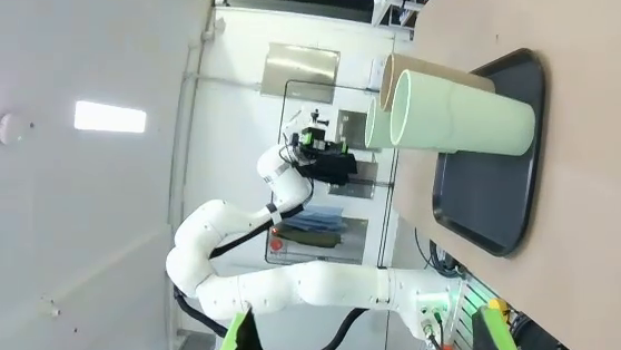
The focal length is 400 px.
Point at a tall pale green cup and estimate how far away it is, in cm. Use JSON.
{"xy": [441, 114], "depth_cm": 41.3}
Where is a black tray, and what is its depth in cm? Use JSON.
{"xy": [483, 192], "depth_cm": 56.2}
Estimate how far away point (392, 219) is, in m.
4.474
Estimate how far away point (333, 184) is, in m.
4.275
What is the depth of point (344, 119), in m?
4.310
